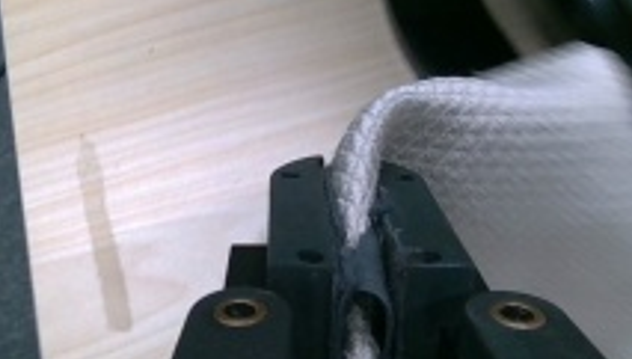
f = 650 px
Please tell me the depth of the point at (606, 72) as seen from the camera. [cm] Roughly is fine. The depth is 13 cm.
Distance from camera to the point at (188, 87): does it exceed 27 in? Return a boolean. false
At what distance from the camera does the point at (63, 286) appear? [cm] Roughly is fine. It's roughly 25 cm from the lens.
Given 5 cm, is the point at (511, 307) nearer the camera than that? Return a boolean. false
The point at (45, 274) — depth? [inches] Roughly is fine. Looks like 10 in.
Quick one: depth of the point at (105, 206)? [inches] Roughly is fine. That's 10 in.
